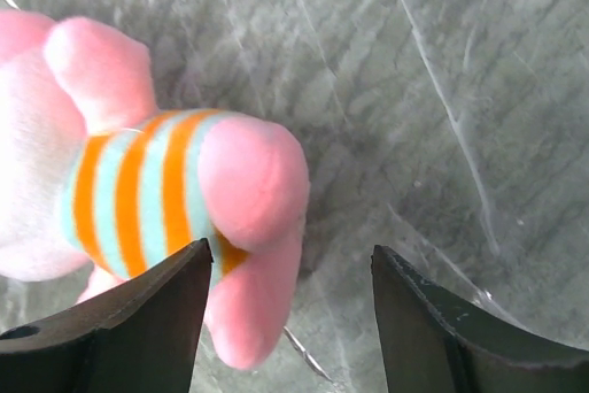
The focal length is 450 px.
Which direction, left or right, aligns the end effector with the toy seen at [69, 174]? Compared with the jaws, the toy seen at [69, 174] is off to the left.
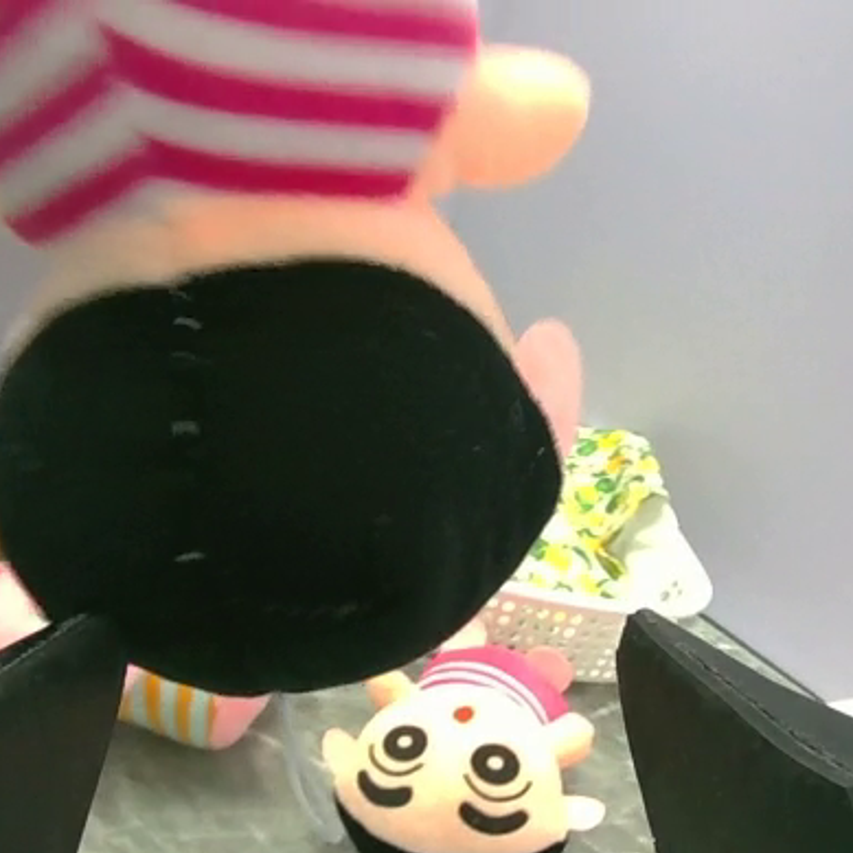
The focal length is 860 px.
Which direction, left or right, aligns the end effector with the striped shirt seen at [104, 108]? Compared with the jaws, the striped shirt seen at [104, 108] is off to the left.
